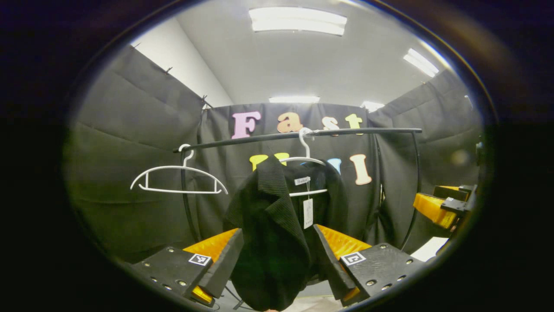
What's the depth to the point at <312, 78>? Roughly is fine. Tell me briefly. About 2.14 m from the camera.
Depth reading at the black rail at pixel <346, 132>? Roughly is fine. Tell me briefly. Its depth is about 0.39 m.
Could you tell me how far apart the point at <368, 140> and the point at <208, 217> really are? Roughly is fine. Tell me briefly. approx 1.68 m
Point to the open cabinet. This photo doesn't show any open cabinet.
